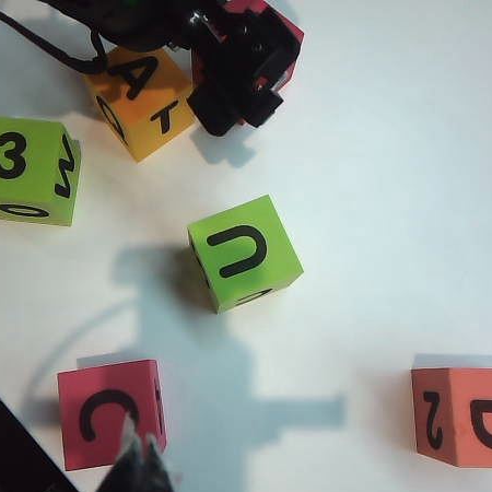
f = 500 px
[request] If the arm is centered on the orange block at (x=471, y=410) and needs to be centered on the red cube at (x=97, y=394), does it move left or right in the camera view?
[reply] Left.
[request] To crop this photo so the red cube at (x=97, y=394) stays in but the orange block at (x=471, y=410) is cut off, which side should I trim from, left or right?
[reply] Right.
